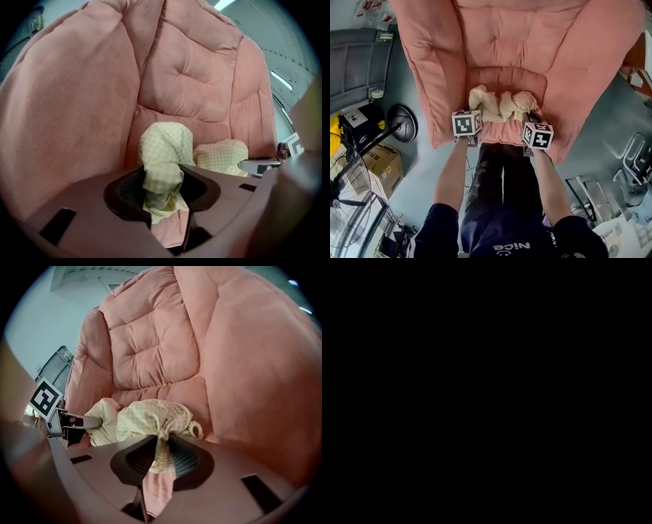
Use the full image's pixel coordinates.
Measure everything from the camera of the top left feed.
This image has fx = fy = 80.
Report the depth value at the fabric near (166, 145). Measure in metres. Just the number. 0.093
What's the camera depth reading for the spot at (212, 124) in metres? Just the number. 0.276
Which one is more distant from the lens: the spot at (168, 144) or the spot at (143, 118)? spot at (143, 118)
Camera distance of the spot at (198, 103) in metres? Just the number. 0.253
